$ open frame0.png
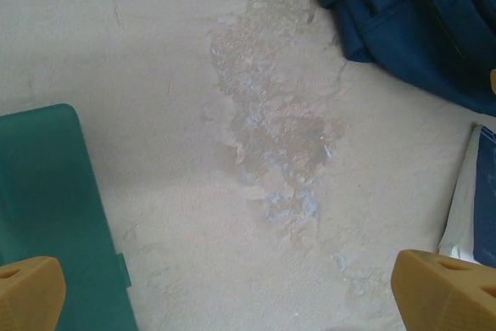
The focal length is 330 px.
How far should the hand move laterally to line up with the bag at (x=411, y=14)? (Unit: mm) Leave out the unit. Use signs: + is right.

+142

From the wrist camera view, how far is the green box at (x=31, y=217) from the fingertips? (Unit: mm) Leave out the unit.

124

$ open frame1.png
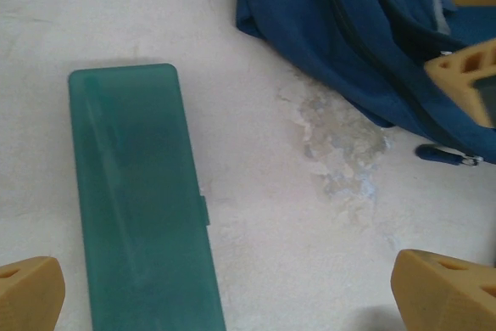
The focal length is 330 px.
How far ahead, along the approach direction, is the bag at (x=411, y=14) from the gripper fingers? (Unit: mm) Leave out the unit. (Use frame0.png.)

200

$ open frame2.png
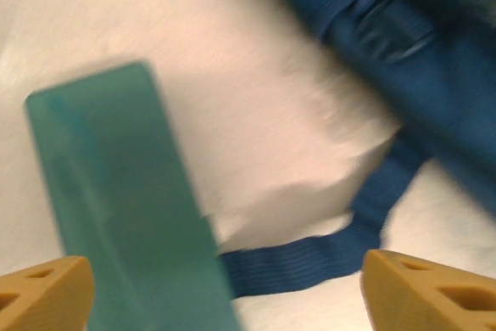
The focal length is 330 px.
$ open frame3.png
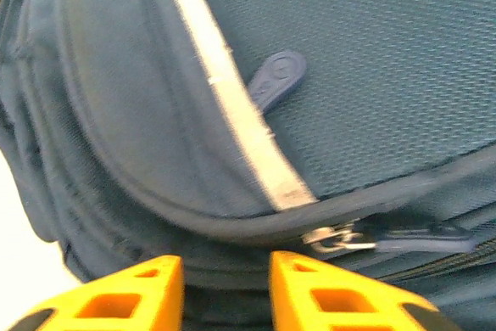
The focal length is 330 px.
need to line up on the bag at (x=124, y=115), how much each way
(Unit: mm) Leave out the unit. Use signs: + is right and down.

(-33, -34)

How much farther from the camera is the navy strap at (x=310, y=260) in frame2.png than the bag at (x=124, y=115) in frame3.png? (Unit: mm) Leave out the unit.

65

